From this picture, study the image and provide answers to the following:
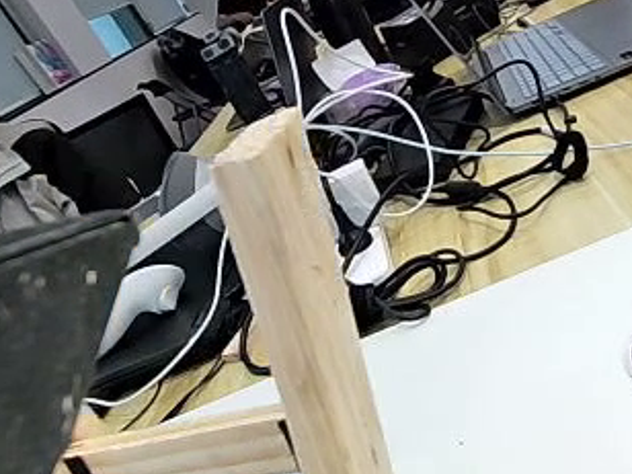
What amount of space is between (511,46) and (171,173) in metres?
0.539

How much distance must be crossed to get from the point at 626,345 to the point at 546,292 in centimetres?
7.9

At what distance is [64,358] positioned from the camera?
0.276ft

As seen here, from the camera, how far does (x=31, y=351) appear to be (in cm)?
7.8

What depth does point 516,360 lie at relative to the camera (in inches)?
15.10

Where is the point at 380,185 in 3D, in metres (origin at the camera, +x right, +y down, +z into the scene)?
(0.070, -0.056, 0.671)

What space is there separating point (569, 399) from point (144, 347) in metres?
0.431

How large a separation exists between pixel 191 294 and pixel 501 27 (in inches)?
29.97

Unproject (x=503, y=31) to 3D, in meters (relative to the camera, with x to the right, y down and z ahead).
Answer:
(0.336, -0.369, 1.064)

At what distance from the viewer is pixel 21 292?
76mm

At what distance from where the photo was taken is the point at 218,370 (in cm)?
58.4

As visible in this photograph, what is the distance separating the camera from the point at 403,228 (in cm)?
62.4

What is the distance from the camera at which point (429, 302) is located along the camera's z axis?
0.493 m

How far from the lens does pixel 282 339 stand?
0.145m

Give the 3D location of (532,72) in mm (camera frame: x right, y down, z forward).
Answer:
(272, -207, 745)

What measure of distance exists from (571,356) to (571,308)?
41 mm

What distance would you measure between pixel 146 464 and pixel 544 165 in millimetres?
439

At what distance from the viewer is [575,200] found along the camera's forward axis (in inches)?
19.86
